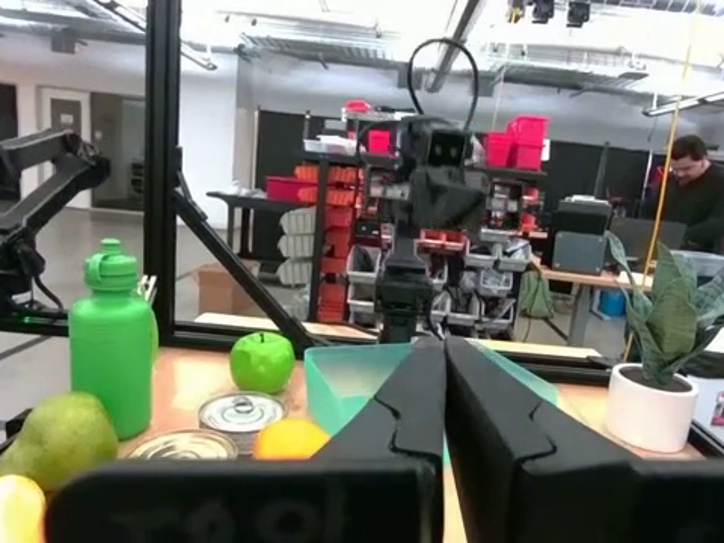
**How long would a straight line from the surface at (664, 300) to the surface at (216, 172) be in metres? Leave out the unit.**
5.1

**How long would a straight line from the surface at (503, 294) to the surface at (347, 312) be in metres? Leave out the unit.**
0.8

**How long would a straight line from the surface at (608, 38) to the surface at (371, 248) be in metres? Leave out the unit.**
3.2

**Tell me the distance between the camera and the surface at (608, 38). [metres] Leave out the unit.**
4.1

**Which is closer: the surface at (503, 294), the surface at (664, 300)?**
surface at (664, 300)

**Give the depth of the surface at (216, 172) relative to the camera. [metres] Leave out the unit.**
5.2

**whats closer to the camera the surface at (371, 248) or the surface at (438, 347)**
surface at (438, 347)

